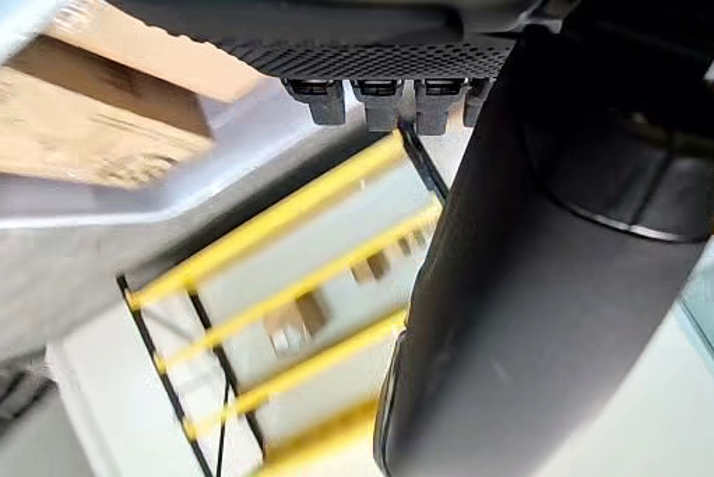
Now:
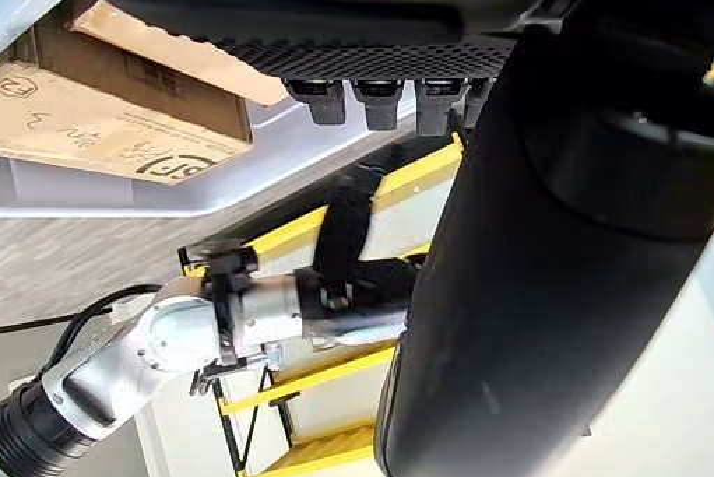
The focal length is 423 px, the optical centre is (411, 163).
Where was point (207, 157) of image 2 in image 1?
[170, 156]
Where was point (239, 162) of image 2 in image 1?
[200, 161]
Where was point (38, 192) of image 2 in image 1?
[5, 202]
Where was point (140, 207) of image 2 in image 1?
[103, 212]
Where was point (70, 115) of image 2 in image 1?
[43, 118]
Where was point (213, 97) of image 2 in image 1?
[170, 96]
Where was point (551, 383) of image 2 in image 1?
on the gripper
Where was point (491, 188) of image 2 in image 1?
on the gripper
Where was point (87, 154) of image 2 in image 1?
[54, 159]
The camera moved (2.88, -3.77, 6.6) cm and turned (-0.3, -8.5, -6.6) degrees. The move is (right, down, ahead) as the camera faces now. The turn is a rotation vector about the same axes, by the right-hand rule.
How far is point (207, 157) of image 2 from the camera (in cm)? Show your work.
Same point in image 1: (170, 156)
Lens distortion: small
Corrected for the turn = (170, 156) rotated by (0.3, 8.5, 6.6) degrees = (249, 132)
Parallax in x = 249 - 207 = 42 px
Pixels from centre = 249 - 411 = -162 px
Depth = (focal length * move right - pixels from centre * move ahead) / parallax = (423 * 2.88 - (-162) * 6.6) / 42 = (1218.24 - (-1069.2)) / 42 = 2287.44 / 42 = 54.5 cm
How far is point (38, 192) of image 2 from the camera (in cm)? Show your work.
Same point in image 1: (5, 202)
Lens distortion: small
Corrected for the turn = (5, 202) rotated by (0.3, 8.5, 6.6) degrees = (110, 157)
Parallax in x = 110 - 38 = 72 px
Pixels from centre = 110 - 411 = -301 px
Depth = (focal length * move right - pixels from centre * move ahead) / parallax = (423 * 2.88 - (-301) * 6.6) / 72 = (1218.24 - (-1986.6)) / 72 = 3204.84 / 72 = 44.5 cm
